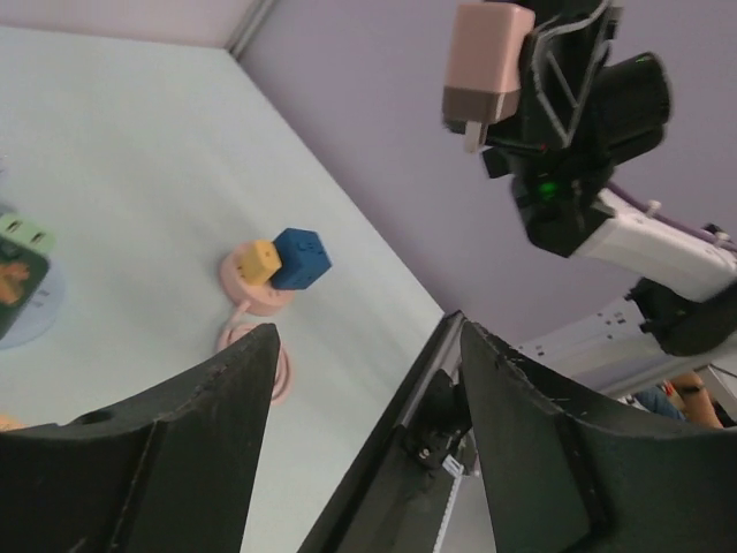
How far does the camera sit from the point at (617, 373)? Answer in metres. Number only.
0.868
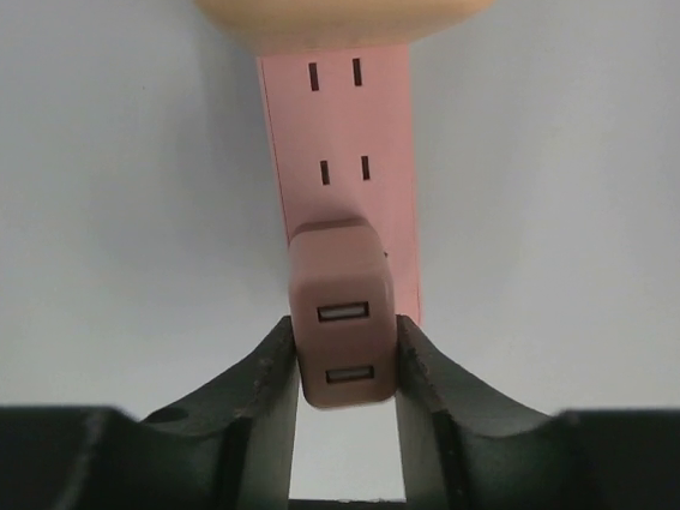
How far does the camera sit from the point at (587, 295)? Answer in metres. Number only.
0.198
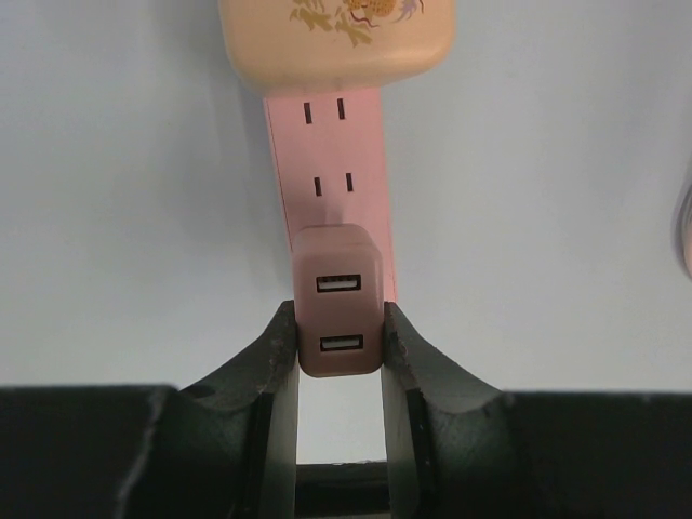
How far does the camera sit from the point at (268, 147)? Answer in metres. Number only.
0.186
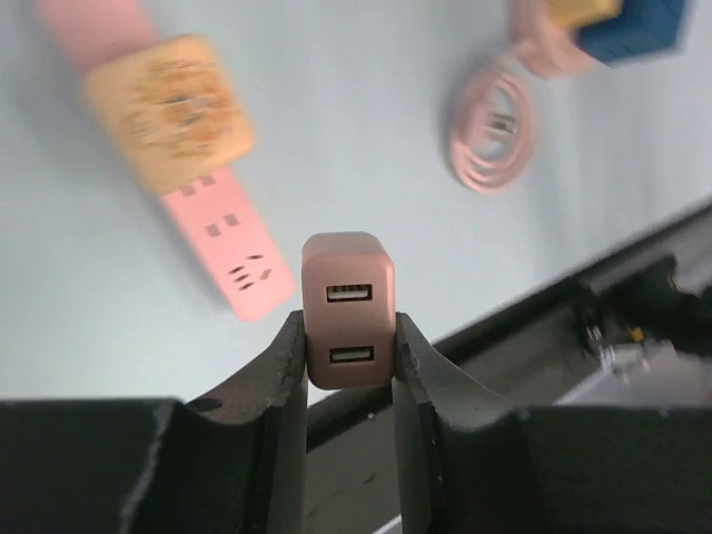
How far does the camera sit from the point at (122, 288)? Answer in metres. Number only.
0.270
